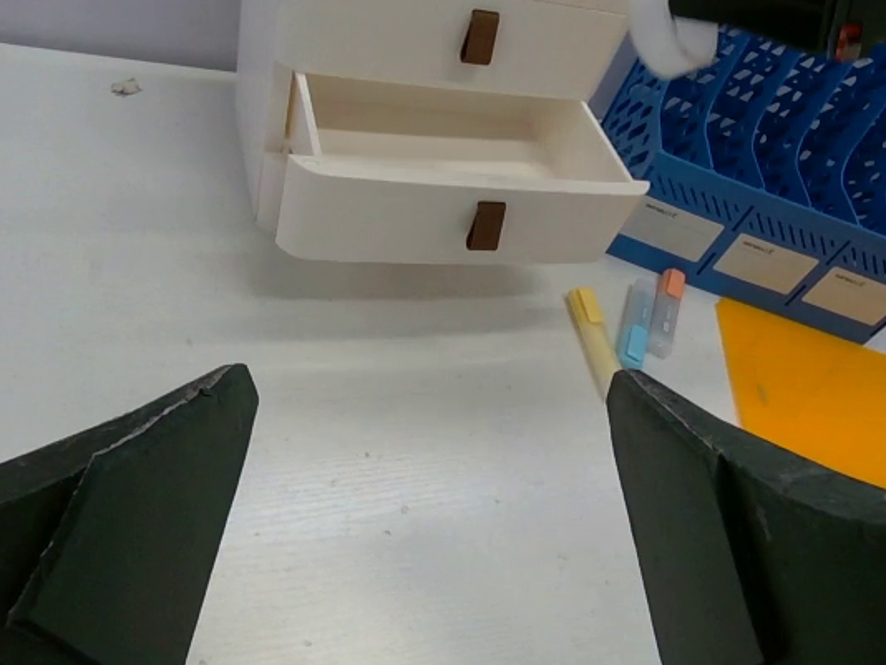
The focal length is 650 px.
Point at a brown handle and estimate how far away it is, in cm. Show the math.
Pixel: (477, 52)
Edge pixels: (474, 63), (485, 11)
Size in the image = √((485 - 474)² + (63 - 11)²) = 53 px
Physical size ≈ 3.5 cm
Distance from the camera = focal length · physical size / size in the image = 650 · 3.5 / 53 = 42.9 cm
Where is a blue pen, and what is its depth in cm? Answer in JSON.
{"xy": [632, 344], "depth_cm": 57.0}
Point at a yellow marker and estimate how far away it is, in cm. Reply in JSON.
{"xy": [588, 317], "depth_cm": 57.8}
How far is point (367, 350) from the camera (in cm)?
50.0
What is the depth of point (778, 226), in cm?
61.2
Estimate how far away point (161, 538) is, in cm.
10.5
